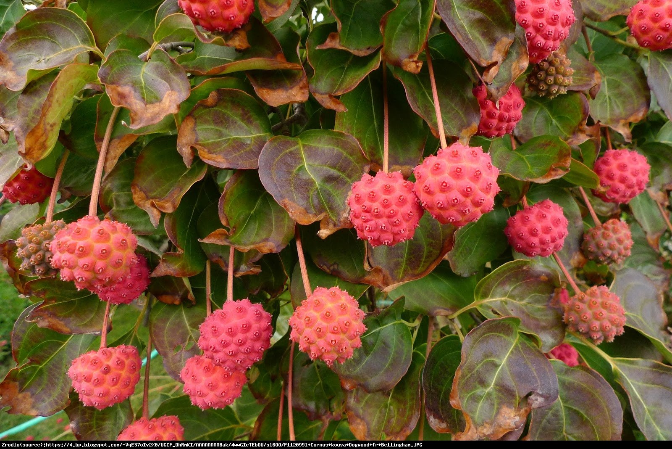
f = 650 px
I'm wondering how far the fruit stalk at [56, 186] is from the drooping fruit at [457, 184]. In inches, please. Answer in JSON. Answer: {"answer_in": 5.0}
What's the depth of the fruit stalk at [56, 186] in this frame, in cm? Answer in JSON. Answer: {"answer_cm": 20.7}
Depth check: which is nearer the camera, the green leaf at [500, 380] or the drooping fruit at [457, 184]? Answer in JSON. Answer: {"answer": "drooping fruit"}
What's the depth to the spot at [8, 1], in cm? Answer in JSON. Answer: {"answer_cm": 26.7}
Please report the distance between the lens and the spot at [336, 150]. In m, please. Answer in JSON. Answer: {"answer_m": 0.194}
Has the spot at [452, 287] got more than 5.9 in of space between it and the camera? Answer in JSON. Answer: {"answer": true}
